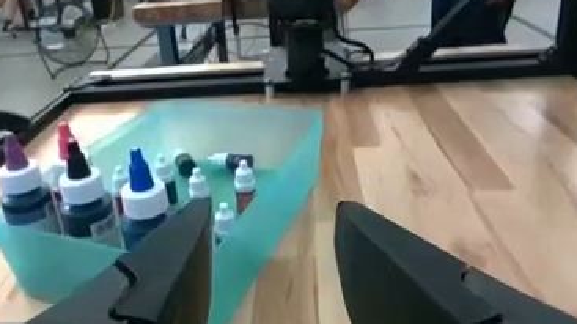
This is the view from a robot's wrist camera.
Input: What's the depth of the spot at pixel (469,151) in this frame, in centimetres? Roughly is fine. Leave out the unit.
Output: 54
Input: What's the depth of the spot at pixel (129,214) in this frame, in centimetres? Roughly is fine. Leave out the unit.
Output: 30
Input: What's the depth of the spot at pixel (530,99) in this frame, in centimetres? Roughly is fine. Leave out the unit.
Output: 67
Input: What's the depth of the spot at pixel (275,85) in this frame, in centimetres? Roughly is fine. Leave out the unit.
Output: 76
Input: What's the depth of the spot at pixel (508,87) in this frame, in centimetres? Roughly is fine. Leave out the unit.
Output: 72
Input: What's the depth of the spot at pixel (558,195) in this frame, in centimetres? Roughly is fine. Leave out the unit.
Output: 46
